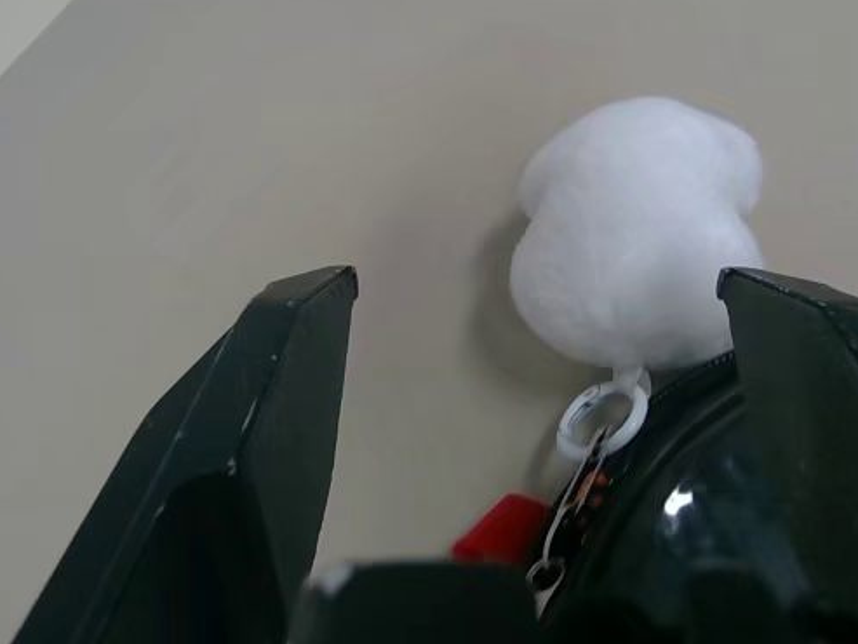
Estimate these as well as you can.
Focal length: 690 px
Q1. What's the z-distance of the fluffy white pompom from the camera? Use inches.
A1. 5.5 in

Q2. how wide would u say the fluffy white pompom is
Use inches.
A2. 1.9 in

